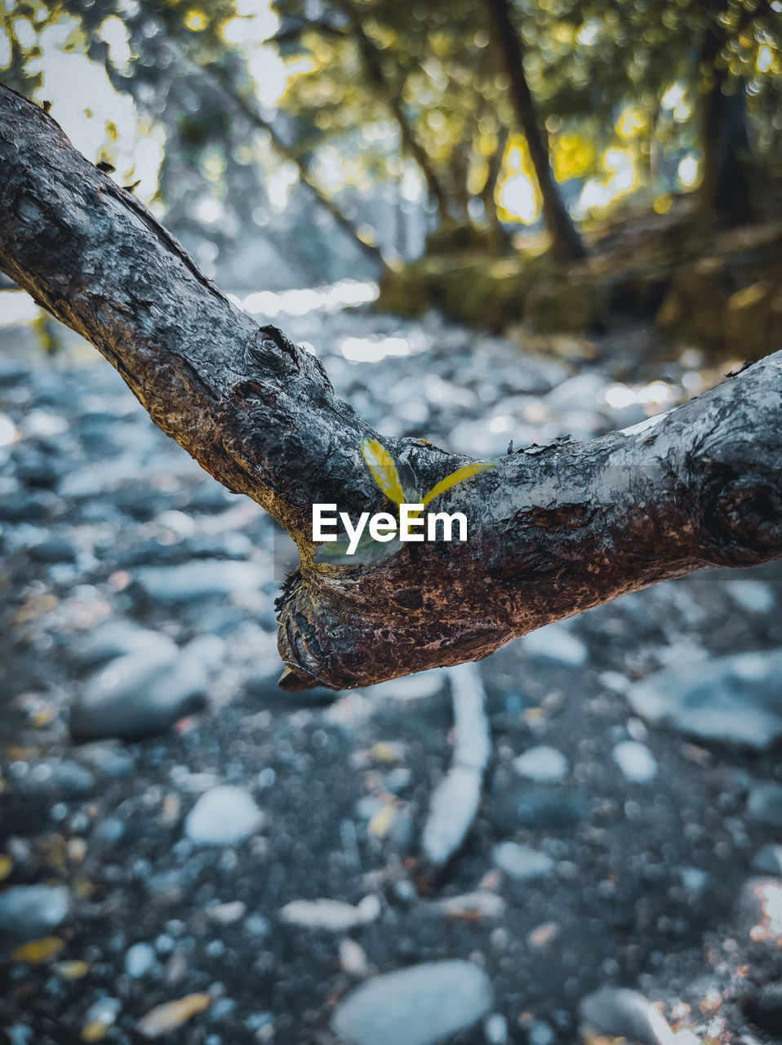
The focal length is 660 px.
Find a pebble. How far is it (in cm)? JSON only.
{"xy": [140, 694], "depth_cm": 86.5}
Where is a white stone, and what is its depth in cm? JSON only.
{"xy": [331, 913], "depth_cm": 67.4}
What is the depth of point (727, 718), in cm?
82.5
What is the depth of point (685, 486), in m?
0.37
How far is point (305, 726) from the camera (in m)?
0.87
